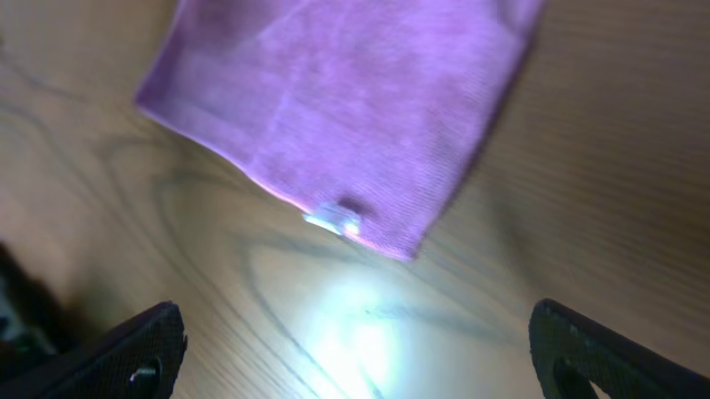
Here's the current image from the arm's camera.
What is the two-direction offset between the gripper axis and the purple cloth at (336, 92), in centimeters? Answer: left 1.1cm / up 3.6cm
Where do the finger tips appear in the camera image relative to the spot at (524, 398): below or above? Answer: above
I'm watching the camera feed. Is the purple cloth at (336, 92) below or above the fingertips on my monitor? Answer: above
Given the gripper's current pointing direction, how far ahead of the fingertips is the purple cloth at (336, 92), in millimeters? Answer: 168mm
